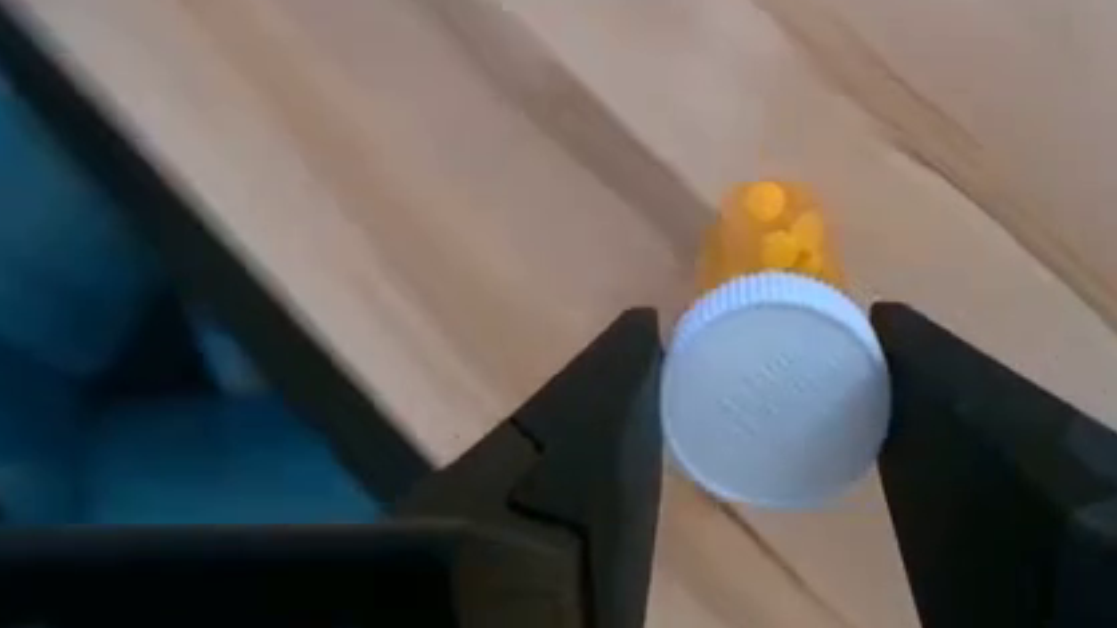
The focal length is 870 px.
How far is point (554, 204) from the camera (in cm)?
18.3
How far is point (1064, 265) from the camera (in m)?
0.152
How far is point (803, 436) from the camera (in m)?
0.091
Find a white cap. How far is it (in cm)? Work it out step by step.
Position in the image: (776, 391)
Opposite edges: (774, 273), (774, 506)
Span in the image = 506 - 273 = 233 px
Physical span ≈ 2.5 cm
Depth = focal length × physical span / span in the image = 870 × 2.5 / 233 = 9.3 cm
